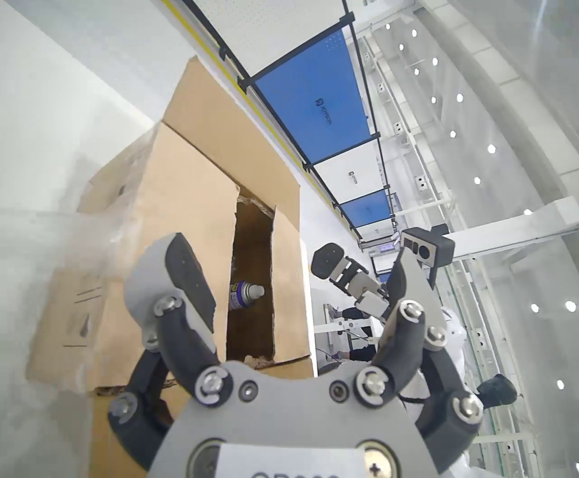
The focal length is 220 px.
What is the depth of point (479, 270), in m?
5.617
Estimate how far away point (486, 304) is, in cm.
535.3
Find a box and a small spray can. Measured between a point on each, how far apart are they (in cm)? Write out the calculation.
Box: pixel (181, 212), depth ≈ 20.7 cm
Small spray can: pixel (244, 294), depth ≈ 32.5 cm
Difference across the image ≈ 11.5 cm
Depth difference = 32.5 − 20.7 = 11.8 cm
Distance = √(difference across the image² + depth difference²) = √(11.5² + 11.8²) = 16.5 cm
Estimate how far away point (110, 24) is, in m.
0.997
